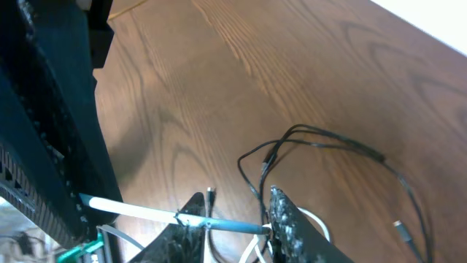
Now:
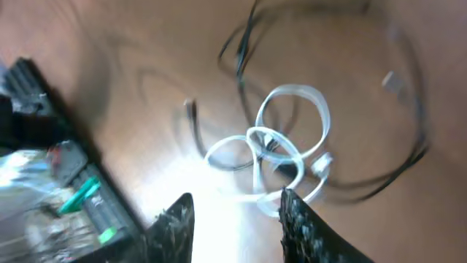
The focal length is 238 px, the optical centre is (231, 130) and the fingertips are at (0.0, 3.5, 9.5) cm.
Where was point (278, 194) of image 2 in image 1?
out of view
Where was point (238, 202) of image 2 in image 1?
out of view
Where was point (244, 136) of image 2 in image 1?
[253, 237]
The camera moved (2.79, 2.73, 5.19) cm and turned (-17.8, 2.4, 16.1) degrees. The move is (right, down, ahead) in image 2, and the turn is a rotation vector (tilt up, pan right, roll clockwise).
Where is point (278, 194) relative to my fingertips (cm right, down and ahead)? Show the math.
In image 1: out of view, so can't triangulate
Depth by eye ≈ 33.7 cm
Right of the camera = (x - centre x) · depth / focal length = (278 - 231) · 33.7 / 238 = 6.7 cm
Down from the camera = (y - centre y) · depth / focal length = (194 - 130) · 33.7 / 238 = 9.1 cm
Offset = (right, down, depth) - fingertips = (6.7, 9.1, 33.7) - (0.0, 3.5, 9.5) = (6.7, 5.6, 24.2) cm
Would the fingertips close on that exact spot? no
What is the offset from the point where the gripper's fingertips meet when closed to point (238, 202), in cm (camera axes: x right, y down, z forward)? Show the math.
In image 1: out of view, so can't triangulate
Depth by eye ≈ 35.2 cm
Right of the camera = (x - centre x) · depth / focal length = (238 - 231) · 35.2 / 238 = 1.0 cm
Down from the camera = (y - centre y) · depth / focal length = (202 - 130) · 35.2 / 238 = 10.6 cm
Offset = (right, down, depth) - fingertips = (1.0, 10.6, 35.2) - (0.0, 3.5, 9.5) = (1.0, 7.1, 25.7) cm
Would the fingertips close on that exact spot? no
